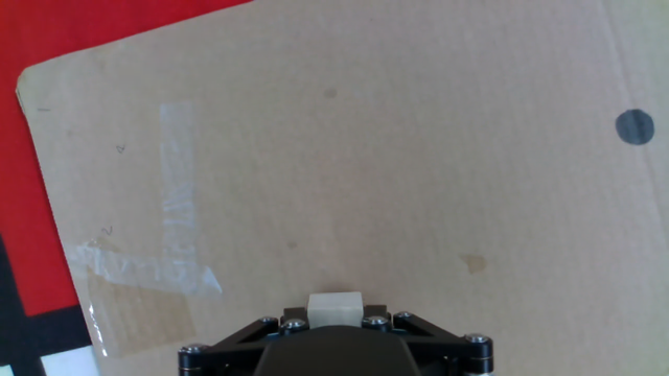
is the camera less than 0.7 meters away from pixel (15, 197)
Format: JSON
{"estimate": true}

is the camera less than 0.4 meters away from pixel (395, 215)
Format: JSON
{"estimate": true}

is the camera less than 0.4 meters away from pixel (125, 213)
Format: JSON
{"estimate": true}

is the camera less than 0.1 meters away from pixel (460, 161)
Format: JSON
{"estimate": false}

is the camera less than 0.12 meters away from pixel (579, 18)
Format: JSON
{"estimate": false}

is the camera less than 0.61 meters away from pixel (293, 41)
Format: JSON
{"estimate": true}

